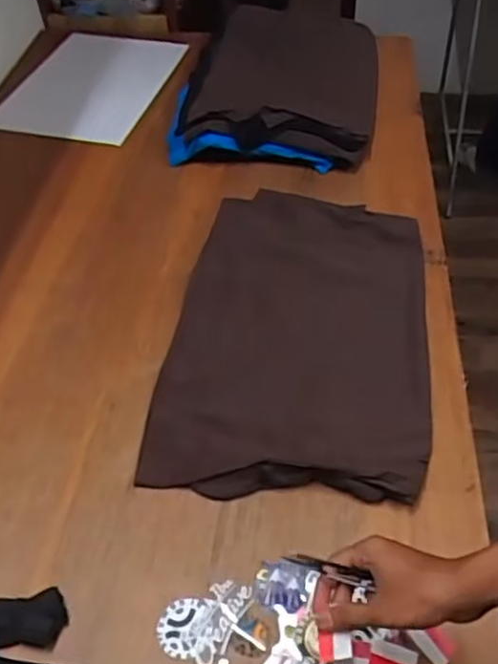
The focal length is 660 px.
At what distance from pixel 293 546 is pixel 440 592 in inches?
9.26

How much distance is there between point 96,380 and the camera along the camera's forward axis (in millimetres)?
896

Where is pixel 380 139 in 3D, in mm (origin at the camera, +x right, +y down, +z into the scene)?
(247, -362, 1201)

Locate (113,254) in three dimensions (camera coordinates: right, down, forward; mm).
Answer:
(-211, -122, 1036)

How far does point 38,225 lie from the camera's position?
1150mm

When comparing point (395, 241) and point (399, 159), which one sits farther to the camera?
point (399, 159)

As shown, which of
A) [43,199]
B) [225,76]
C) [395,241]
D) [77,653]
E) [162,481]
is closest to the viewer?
[77,653]

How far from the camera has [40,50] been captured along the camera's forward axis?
5.284 feet

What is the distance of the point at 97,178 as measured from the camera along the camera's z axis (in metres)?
1.214

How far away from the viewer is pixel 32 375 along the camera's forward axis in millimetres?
905

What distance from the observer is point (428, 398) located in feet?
2.740

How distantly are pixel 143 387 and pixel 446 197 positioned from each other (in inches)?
68.15

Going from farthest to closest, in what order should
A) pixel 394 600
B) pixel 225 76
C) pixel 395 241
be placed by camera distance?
pixel 225 76, pixel 395 241, pixel 394 600

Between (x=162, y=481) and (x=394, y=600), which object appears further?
(x=162, y=481)

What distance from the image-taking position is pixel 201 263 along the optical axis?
1009 mm

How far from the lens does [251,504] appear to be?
76.8cm

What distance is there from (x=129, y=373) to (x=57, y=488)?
0.579 feet

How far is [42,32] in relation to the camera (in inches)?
63.03

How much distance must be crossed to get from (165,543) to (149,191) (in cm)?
68.2

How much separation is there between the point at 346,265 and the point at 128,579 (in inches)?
21.17

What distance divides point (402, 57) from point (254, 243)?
0.781 meters

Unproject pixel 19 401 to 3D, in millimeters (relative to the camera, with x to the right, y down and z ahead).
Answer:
(-298, 90, 883)

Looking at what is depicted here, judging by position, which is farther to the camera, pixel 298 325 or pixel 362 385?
pixel 298 325
